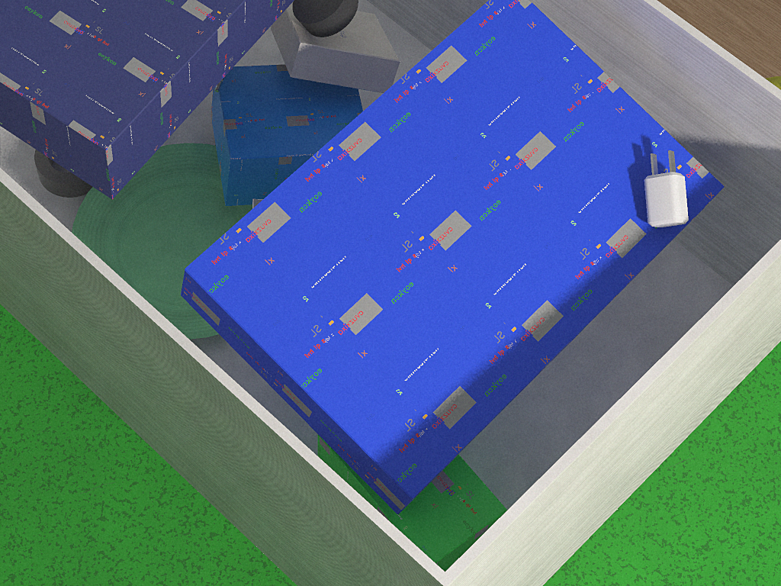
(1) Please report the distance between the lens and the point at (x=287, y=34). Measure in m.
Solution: 1.288 m.
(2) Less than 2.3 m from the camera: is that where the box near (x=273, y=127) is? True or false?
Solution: True.
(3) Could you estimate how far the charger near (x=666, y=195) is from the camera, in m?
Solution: 1.138 m.
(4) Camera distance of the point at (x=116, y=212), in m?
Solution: 1.313 m.
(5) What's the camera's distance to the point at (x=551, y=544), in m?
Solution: 1.115 m.
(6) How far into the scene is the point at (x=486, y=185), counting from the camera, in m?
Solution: 1.147 m.
